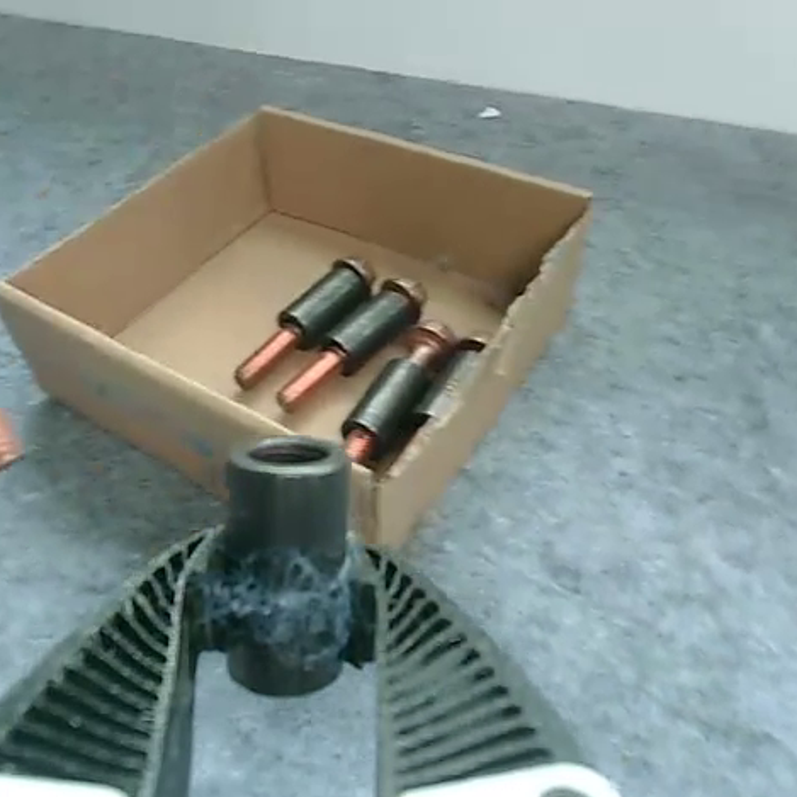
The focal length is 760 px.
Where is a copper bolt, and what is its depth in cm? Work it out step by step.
Pixel: (308, 381)
Opposite edges: (280, 406), (340, 353)
Span in pixels = sqrt((340 - 280)^2 + (406 - 353)^2) = 80 px
True span ≈ 3.1 cm
Distance from the camera = focal length * true span / span in pixels = 760 * 3.1 / 80 = 29.4 cm
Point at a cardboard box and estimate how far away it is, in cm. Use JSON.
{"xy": [135, 318], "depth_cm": 31.3}
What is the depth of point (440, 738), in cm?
8.3
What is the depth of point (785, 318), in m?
0.296
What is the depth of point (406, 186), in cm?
30.9
